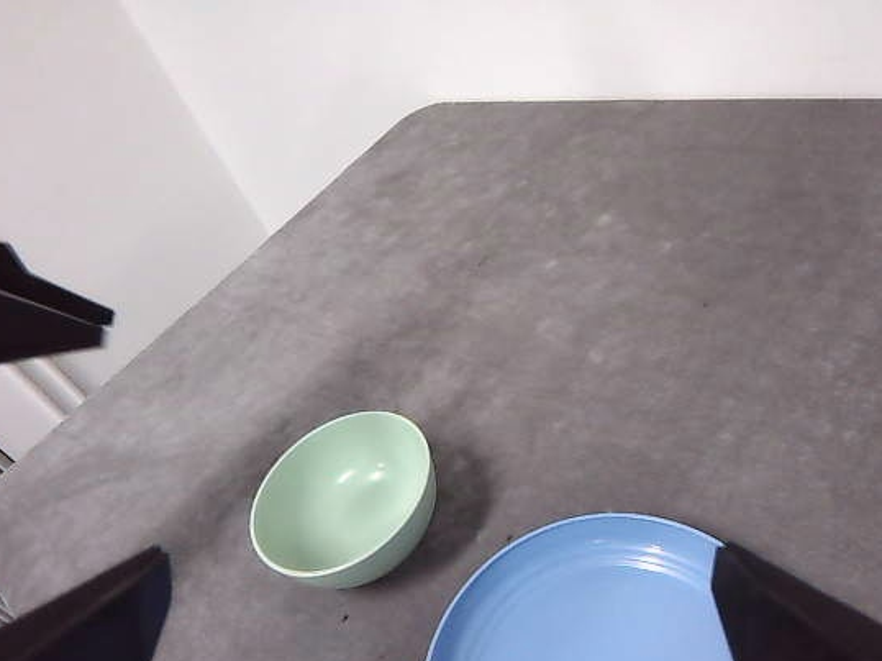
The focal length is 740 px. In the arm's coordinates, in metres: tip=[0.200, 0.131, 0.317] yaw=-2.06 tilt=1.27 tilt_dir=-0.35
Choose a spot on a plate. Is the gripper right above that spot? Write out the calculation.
Plate: at (600, 658)
Where the gripper would land: below the image
Gap right in the image ≈ -0.025 m
Gap up in the image ≈ 0.142 m
Image right, in the arm's axes = (cos(yaw), sin(yaw)) = (cos(-2.06), sin(-2.06)) = (-0.470, -0.883)
Image up, in the arm's axes = (-sin(yaw), cos(yaw)) = (0.883, -0.470)
Move = gap right × image right + gap up × image up = -0.025 × (-0.470, -0.883) + 0.142 × (0.883, -0.470) = (0.137, -0.045) m
New position = tip + move = (0.200, 0.131) + (0.137, -0.045) = (0.337, 0.086) m
Length of the move = √(0.137² + (-0.045)²) = 0.144 m
Lined up (within 0.02 m)? 0.144 ≥ 0.02, so no
